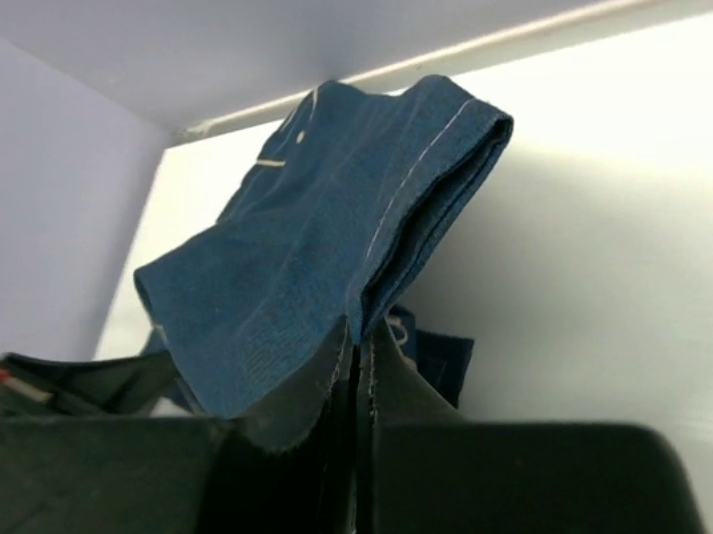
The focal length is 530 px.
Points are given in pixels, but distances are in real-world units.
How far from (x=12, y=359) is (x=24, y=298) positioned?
0.889 ft

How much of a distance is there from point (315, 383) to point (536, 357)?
220mm

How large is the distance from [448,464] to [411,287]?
0.329m

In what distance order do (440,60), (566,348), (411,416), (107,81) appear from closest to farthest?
1. (411,416)
2. (566,348)
3. (440,60)
4. (107,81)

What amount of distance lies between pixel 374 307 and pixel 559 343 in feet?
0.606

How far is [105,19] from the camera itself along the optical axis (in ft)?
1.648

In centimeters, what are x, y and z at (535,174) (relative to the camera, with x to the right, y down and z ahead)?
(11.3, -5.9, 32.7)

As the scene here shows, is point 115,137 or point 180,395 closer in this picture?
point 180,395

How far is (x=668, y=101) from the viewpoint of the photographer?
11.24 inches

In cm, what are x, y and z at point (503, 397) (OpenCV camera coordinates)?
(8.2, 7.3, 29.0)

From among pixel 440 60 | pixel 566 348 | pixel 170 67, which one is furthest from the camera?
pixel 170 67

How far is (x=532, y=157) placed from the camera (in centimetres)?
33.3

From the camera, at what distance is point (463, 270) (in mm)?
337

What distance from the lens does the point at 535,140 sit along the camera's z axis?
0.336 meters

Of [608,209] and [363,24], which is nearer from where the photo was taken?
[608,209]

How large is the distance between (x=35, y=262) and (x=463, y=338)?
519mm

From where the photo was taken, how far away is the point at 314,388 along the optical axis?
9.3 centimetres

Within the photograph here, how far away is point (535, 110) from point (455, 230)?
96 millimetres

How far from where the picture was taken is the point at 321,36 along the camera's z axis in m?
0.452

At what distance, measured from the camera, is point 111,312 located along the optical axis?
25.52 inches

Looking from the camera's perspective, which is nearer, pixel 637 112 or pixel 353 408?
pixel 353 408

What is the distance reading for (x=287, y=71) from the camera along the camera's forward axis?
0.513m

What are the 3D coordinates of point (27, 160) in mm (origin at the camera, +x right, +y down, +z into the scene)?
(-369, -120, 600)
